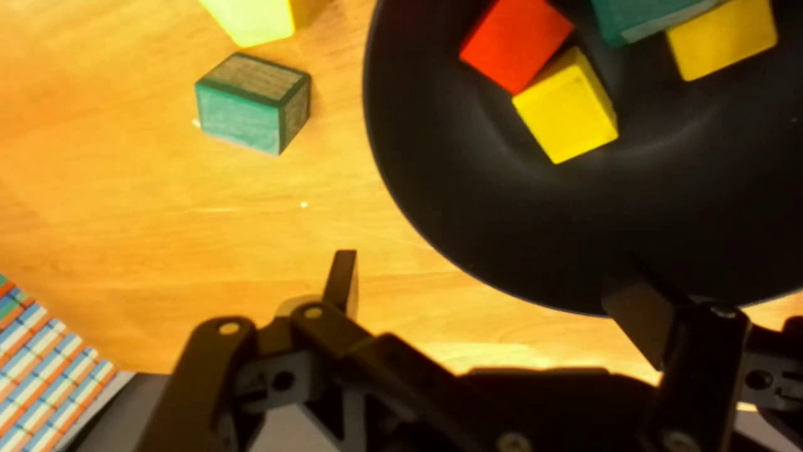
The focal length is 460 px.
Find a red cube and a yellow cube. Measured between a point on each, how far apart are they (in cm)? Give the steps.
Red cube: at (518, 44), depth ~ 16.9 cm
Yellow cube: at (567, 106), depth ~ 17.6 cm
Gap across the image ~ 2.9 cm
Depth gap = 17.6 - 16.9 = 0.7 cm
Distance = sqrt(gap across the image**2 + depth gap**2) = sqrt(2.9**2 + 0.7**2) = 3.0 cm
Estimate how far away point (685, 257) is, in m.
0.179
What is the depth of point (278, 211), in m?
0.300
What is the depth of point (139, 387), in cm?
101.4
